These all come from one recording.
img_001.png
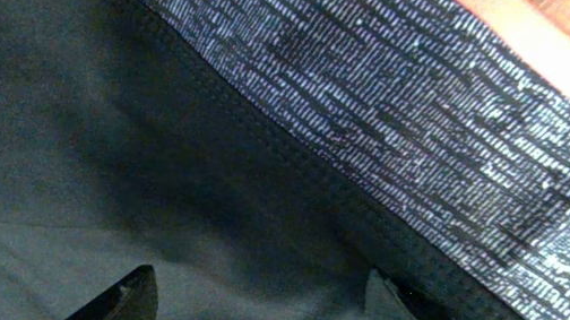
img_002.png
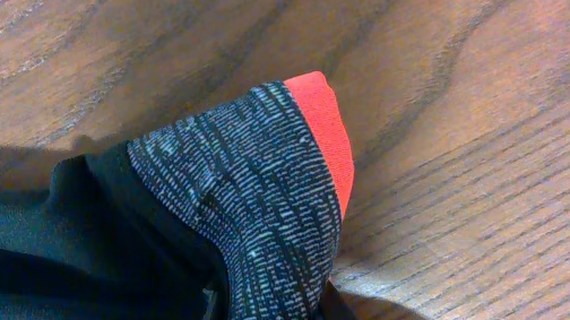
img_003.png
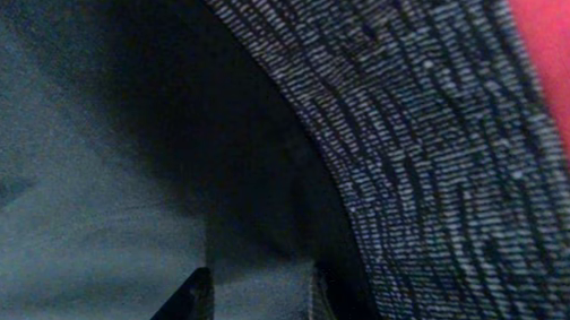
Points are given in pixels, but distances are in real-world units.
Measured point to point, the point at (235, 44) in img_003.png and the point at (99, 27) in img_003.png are 4 cm apart.
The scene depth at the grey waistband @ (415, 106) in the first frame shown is 8 cm.
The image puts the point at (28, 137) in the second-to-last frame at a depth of 9 cm.
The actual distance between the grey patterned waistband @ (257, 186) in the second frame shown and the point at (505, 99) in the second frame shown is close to 7 cm.
